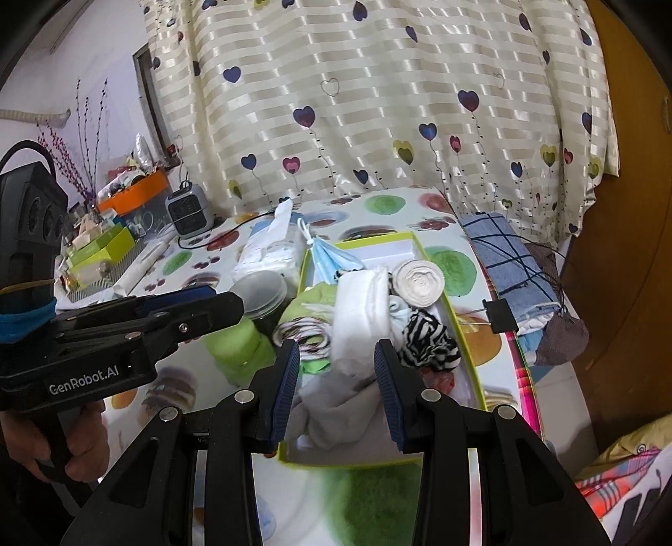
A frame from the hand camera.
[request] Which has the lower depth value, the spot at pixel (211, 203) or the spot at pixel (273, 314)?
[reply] The spot at pixel (273, 314) is the nearer one.
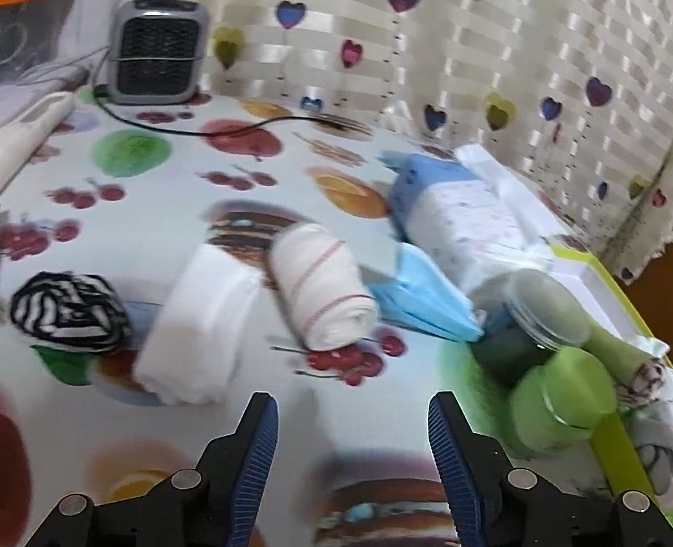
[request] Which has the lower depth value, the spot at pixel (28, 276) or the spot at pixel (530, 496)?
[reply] The spot at pixel (530, 496) is the nearer one.
